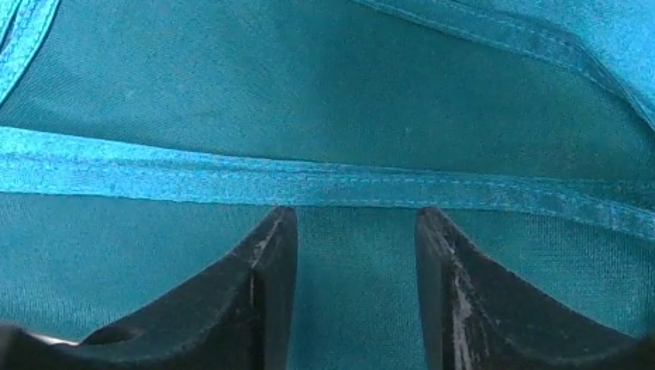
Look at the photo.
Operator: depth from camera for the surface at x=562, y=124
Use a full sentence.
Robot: The distance from the camera to the surface at x=562, y=124 comes out to 6.2 inches.
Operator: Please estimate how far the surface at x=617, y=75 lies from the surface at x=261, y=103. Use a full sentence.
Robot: distance from the surface at x=617, y=75 to the surface at x=261, y=103 is roughly 3.8 inches
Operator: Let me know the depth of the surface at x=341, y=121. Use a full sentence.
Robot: The surface at x=341, y=121 appears at a camera distance of 6.6 inches.
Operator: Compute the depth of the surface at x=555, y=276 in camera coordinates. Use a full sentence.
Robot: Looking through the camera, the surface at x=555, y=276 is about 5.9 inches away.
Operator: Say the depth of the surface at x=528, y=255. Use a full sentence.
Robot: From the lens, the surface at x=528, y=255 is about 5.9 inches away.
